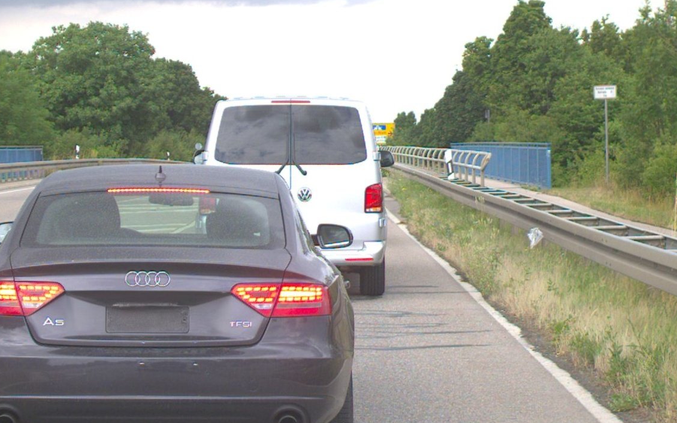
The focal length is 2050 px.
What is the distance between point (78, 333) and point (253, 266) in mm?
776

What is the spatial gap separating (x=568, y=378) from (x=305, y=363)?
5245 mm

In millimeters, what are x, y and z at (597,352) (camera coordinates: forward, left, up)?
(13592, -1710, -920)

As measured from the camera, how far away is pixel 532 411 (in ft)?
38.6

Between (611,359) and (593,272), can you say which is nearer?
(611,359)

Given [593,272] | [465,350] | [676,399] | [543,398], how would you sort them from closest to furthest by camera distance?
[676,399] → [543,398] → [465,350] → [593,272]

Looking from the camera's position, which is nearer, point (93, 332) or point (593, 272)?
point (93, 332)

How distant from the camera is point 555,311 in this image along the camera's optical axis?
56.0 feet

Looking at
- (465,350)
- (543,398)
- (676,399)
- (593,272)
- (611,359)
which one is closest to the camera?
(676,399)

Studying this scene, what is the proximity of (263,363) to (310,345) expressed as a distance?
0.22 meters

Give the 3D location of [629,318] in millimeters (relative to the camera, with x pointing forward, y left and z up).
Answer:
(15003, -2129, -777)

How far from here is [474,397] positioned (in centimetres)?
1235

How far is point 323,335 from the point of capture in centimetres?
871

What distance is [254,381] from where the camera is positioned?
849 centimetres

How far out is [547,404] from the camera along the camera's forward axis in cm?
1206

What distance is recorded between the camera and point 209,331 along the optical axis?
857 cm

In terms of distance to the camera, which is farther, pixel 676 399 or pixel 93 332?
pixel 676 399

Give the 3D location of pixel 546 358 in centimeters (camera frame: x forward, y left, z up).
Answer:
(1472, -149, -104)

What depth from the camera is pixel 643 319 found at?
1504cm

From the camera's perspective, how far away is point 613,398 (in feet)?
40.5

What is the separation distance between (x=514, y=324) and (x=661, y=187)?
27616 millimetres

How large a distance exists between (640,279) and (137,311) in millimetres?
10354

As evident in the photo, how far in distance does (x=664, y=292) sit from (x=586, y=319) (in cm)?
143
